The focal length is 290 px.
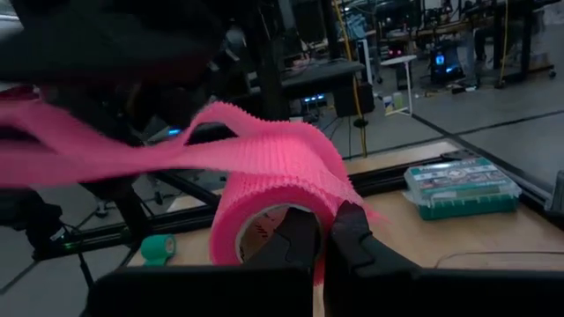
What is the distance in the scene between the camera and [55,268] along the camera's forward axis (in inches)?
79.81

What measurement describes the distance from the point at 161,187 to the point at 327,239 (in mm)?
3043

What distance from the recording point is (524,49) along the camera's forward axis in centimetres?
334.2

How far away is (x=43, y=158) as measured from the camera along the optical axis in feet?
0.362

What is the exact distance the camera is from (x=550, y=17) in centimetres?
340.9

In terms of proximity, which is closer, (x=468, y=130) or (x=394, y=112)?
(x=468, y=130)

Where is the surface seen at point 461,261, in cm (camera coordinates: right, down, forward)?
(23.8, 13.8, 38.0)

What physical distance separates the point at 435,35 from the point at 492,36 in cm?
76.0

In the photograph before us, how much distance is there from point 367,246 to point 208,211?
622 millimetres

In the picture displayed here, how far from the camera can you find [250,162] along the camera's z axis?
10.8 centimetres

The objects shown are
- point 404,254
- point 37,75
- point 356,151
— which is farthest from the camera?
point 356,151

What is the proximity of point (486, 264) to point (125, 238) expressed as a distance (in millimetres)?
681

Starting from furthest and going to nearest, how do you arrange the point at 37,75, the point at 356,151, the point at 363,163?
the point at 356,151
the point at 363,163
the point at 37,75

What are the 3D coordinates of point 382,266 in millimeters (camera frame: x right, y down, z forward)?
(20, 22, 58)

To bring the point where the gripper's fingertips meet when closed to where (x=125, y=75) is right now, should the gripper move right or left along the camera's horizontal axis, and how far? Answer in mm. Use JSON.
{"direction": "left", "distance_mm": 69}

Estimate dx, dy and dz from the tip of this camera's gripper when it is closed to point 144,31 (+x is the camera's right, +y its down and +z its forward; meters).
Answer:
(-0.069, -0.073, 0.010)

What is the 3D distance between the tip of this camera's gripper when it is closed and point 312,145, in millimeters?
29

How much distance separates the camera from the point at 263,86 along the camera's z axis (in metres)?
0.530

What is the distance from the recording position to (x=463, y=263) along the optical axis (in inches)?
14.87

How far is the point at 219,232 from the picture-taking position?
0.320 ft

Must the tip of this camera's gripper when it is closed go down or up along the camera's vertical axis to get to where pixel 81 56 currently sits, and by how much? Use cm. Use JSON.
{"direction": "up", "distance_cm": 5.3}

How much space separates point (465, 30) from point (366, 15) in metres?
1.502

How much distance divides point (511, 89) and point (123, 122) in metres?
4.307

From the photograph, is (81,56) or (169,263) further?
(169,263)

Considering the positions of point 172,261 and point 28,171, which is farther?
point 172,261

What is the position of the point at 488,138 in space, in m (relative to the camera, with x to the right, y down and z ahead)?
(1.728, -0.179, 2.388)

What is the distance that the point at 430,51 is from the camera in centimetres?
414.8
